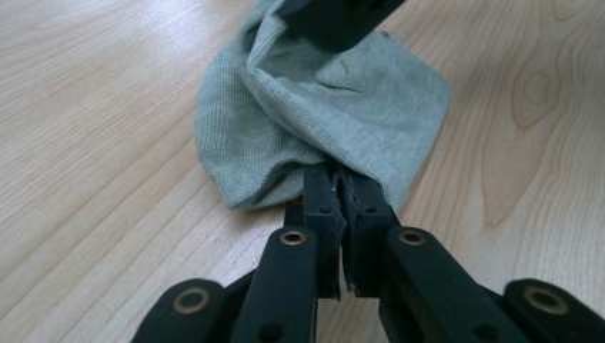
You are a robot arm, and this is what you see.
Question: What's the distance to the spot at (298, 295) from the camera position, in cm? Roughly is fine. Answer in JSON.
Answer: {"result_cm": 5}

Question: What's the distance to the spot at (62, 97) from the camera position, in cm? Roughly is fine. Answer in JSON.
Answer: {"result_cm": 14}

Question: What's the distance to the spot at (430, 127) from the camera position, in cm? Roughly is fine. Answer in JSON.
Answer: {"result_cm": 13}

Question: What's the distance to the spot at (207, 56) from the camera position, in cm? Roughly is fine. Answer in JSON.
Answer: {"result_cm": 16}

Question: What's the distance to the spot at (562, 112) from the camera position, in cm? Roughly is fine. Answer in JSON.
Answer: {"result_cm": 15}

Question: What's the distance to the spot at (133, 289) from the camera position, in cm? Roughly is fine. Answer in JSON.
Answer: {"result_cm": 10}

